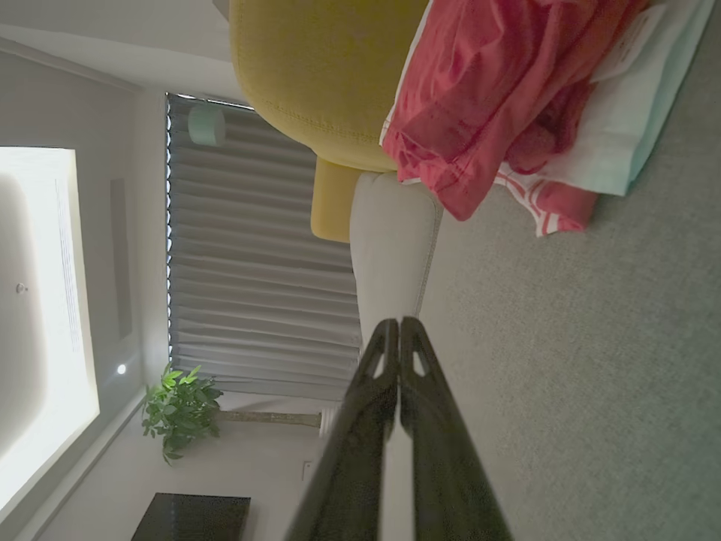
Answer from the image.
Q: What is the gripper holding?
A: Nothing
Q: So how far away from us is the leafy green plant at (181, 409) in this picture? Report lengths in m.
A: 3.5 m
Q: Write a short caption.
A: A dark gripper reaches over a grey surface beside a pile of clothes in a room seen sideways.
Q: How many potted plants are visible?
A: One
